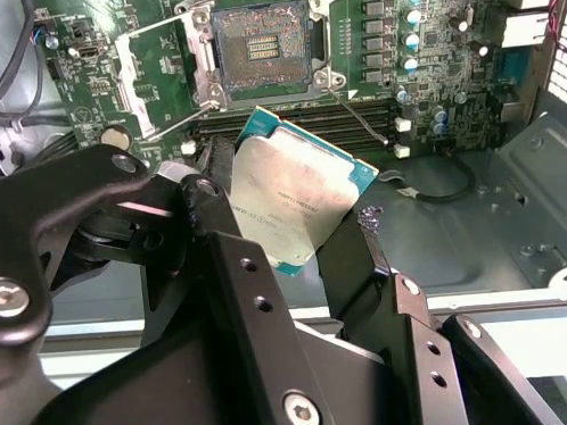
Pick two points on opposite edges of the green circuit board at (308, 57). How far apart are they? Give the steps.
True size ~ 29.5 cm
Edges: (48, 57), (503, 57)
Apparent size = 503 - 48 = 455 px
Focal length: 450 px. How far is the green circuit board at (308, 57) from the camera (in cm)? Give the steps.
Distance = focal length * true size / apparent size = 450 * 29.5 / 455 = 29.2 cm
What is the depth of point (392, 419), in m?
0.077
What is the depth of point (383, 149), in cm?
32.5
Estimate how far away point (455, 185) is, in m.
0.298
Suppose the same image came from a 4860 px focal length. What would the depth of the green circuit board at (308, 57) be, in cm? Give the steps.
Distance = focal length * true size / apparent size = 4860 * 29.5 / 455 = 315.1 cm
